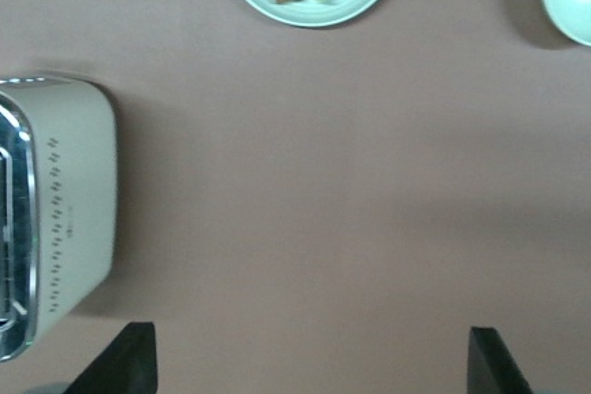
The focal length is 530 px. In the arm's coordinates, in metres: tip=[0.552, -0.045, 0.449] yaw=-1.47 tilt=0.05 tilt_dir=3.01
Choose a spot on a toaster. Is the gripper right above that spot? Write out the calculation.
Toaster: at (11, 155)
Where the gripper would land: (342, 153)
Offset right in the image ≈ -0.270 m
Offset up in the image ≈ 0.029 m
Image right, in the arm's axes = (cos(yaw), sin(yaw)) = (cos(-1.47), sin(-1.47)) = (0.101, -0.995)
Image up, in the arm's axes = (-sin(yaw), cos(yaw)) = (0.995, 0.101)
Move = offset right · image right + offset up · image up = -0.270 · (0.101, -0.995) + 0.029 · (0.995, 0.101) = (0.002, 0.272) m
Target = tip + move = (0.552, -0.045) + (0.002, 0.272) = (0.554, 0.227) m
Length of the move = √(0.002² + 0.272²) = 0.272 m
Lined up (within 0.02 m)? 0.272 ≥ 0.02, so no
